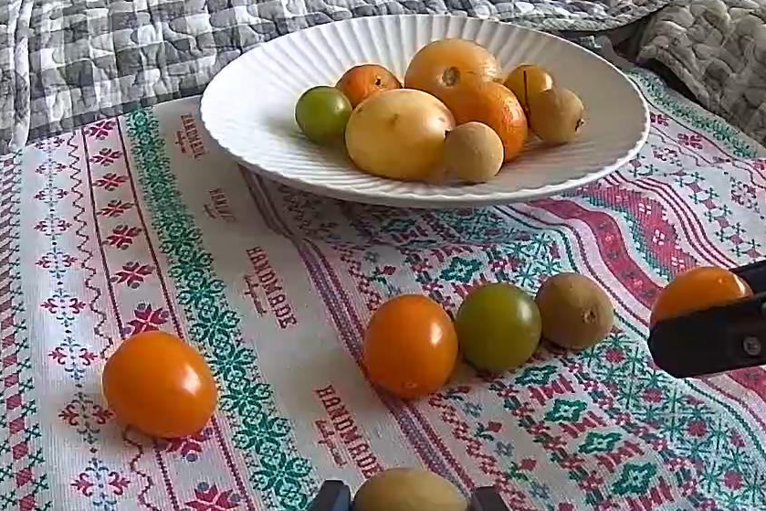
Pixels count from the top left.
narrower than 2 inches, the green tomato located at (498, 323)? Yep.
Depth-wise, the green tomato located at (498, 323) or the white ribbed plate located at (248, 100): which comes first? The green tomato.
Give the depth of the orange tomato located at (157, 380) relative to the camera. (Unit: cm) 19.9 centimeters.
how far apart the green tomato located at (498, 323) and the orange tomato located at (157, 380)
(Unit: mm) 111 millimeters.
